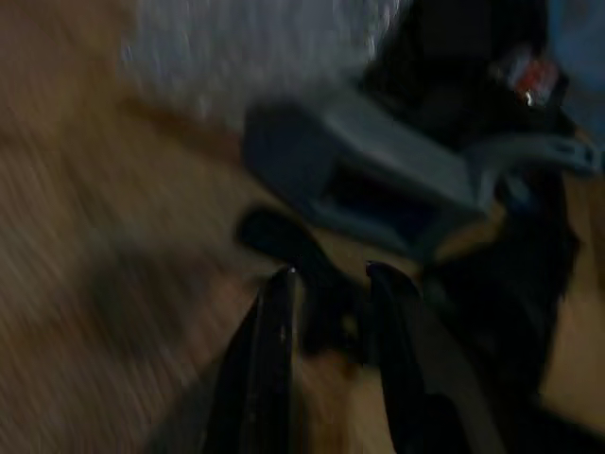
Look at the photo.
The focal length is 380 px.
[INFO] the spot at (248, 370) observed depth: 7.2 cm
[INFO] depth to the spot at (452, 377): 6.8 cm
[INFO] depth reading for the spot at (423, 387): 6.6 cm
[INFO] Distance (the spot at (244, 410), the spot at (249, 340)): 1.5 cm
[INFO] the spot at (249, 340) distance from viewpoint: 7.9 cm
